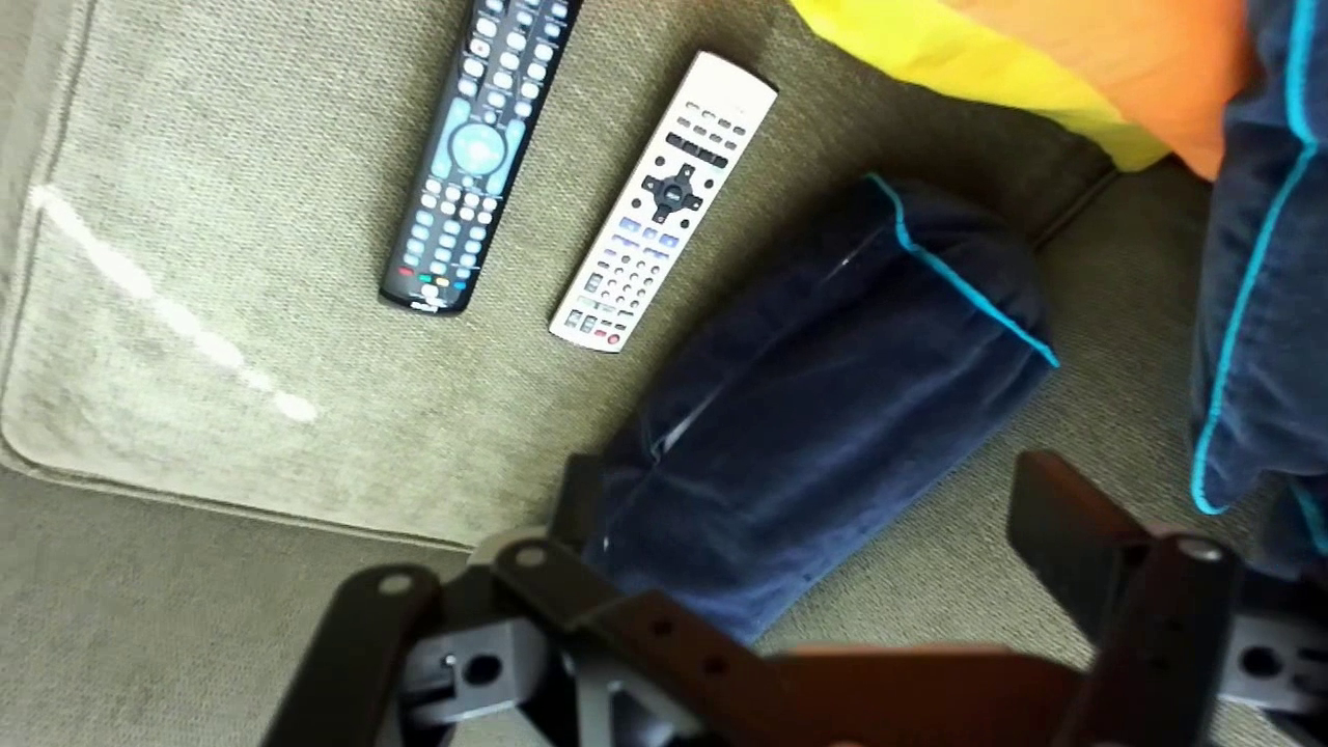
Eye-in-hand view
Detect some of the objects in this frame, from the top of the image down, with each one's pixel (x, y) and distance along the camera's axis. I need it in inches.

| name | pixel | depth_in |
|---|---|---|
| black remote control | [499, 77] | 14.2 |
| white remote control | [718, 107] | 15.8 |
| dark blue pillow | [898, 330] | 16.1 |
| dark blue pillow | [1261, 368] | 10.2 |

